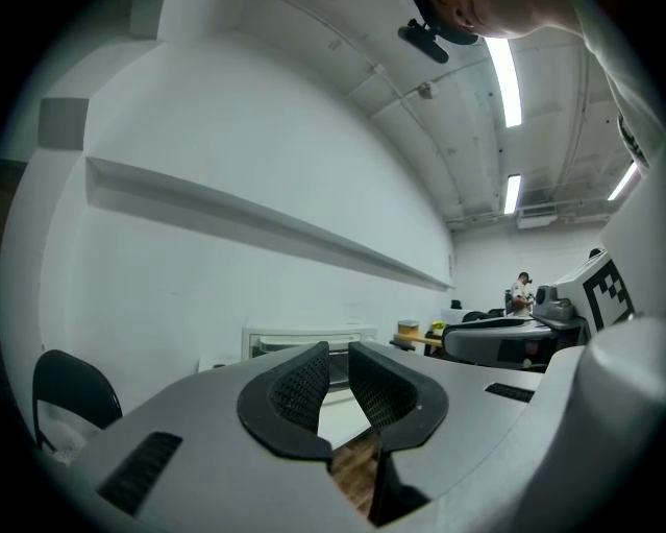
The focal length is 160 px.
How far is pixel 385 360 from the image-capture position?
0.07m

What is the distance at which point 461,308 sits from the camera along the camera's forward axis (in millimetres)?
3493

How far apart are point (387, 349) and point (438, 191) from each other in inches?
130.36

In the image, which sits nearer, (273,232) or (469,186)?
(273,232)

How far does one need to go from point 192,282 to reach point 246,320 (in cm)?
30.6

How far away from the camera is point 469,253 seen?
3.47m

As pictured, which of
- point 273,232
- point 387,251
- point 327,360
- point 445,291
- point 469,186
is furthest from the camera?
point 445,291

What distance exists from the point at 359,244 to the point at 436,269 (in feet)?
6.61

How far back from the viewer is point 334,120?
0.97 meters

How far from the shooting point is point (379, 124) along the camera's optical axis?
141.7 cm

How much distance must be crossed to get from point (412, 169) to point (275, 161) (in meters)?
2.17

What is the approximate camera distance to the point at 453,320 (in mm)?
2258

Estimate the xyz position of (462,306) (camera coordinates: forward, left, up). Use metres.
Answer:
(3.504, -3.503, -1.090)

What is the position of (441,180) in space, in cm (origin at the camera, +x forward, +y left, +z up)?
(213.5, -181.1, 143.7)

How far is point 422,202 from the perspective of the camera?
6.958ft

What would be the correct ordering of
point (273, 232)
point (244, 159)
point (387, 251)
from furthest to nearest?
point (387, 251) > point (273, 232) > point (244, 159)

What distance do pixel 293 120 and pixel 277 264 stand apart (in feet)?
2.89

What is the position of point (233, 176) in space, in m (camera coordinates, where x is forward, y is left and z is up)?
(0.546, 0.415, 0.373)

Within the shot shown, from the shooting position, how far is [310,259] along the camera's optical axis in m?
0.96

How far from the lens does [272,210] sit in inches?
26.35

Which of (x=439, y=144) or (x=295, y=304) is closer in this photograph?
(x=295, y=304)

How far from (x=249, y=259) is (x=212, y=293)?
0.781ft

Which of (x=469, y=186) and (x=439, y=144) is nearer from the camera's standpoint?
(x=439, y=144)
